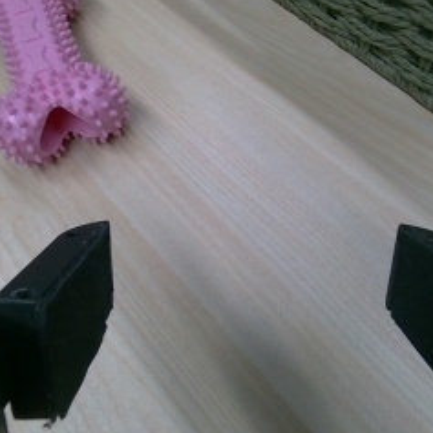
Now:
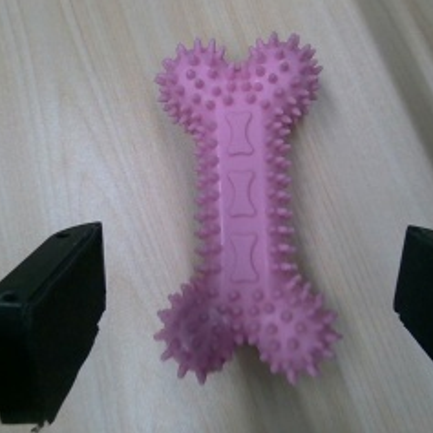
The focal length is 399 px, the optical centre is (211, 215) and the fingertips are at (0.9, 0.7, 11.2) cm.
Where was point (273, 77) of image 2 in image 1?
out of view
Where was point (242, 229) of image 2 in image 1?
[33, 46]
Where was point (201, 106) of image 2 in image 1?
out of view
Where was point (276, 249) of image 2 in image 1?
[63, 53]
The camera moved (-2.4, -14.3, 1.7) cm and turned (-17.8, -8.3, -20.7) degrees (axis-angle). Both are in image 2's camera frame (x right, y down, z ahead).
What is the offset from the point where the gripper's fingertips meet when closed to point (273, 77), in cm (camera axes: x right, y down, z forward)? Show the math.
In image 1: out of view, so can't triangulate
Estimated depth: about 13.1 cm
Right of the camera = (x - centre x) * depth / focal length = (273 - 211) * 13.1 / 399 = 2.0 cm
Down from the camera = (y - centre y) * depth / focal length = (77 - 215) * 13.1 / 399 = -4.5 cm
Offset = (right, down, depth) - fingertips = (2.0, -4.5, 13.1) - (0.9, 0.7, 11.2) = (1.1, -5.2, 1.9) cm
Would closing now pinch that exact spot? no
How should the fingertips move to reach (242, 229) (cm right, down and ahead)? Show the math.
In image 1: (33, 46)
Lens distortion: small
With the camera's turn undone = (33, 46) rotated by (17.8, 8.3, 20.7) degrees = (172, -170)
Disparity in y = -170 - 229 = -399 px
Pixels from centre = -170 - 215 = -385 px
Depth = (focal length * move down - pixels from centre * move ahead) / disparity = (399 * (-14.3) - (-385) * 1.7) / (-399) = (-5705.7 - (-654.5)) / (-399) = -5051.2 / (-399) = 12.7 cm
Right of the camera = (x - centre x) * depth / focal length = (242 - 211) * 12.7 / 399 = 1.0 cm
Down from the camera = (y - centre y) * depth / focal length = (229 - 215) * 12.7 / 399 = 0.4 cm
Offset = (right, down, depth) - fingertips = (1.0, 0.4, 12.7) - (0.9, 0.7, 11.2) = (0.1, -0.3, 1.5) cm
Would closing now pinch that exact spot? maybe
